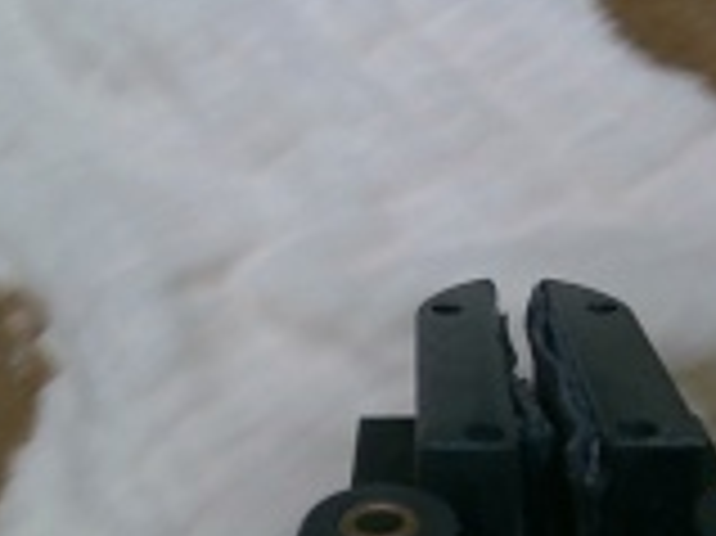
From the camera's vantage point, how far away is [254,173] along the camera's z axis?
15.6 centimetres

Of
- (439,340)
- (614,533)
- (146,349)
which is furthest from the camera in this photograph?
(146,349)

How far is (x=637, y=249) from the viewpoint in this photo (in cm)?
14.4

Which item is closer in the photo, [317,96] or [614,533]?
[614,533]

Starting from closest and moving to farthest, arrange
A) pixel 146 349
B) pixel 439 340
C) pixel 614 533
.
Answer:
pixel 614 533 < pixel 439 340 < pixel 146 349

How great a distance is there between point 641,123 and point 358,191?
4.6 cm

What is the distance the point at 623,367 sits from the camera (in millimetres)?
83

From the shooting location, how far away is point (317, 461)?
0.133 m

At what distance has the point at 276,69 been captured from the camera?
0.541 ft

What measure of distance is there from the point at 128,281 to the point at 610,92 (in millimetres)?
81

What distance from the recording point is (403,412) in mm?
135

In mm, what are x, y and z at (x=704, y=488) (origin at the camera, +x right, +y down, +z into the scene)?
(26, 17, 71)

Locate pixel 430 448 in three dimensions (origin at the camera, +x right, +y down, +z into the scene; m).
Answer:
(0.006, 0.014, 0.075)

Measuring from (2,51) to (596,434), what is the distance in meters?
0.135

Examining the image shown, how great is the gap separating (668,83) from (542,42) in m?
0.022

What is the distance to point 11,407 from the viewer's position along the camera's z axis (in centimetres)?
14.1

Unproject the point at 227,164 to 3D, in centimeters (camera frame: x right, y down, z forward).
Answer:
(-2.0, -1.6, 15.7)

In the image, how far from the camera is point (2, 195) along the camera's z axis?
15.9 cm

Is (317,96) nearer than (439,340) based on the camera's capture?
No

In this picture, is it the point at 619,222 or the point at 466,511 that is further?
the point at 619,222

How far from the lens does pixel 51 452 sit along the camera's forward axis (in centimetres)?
13.8

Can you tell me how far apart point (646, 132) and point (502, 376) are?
0.268 feet

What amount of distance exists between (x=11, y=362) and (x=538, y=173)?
0.083 m
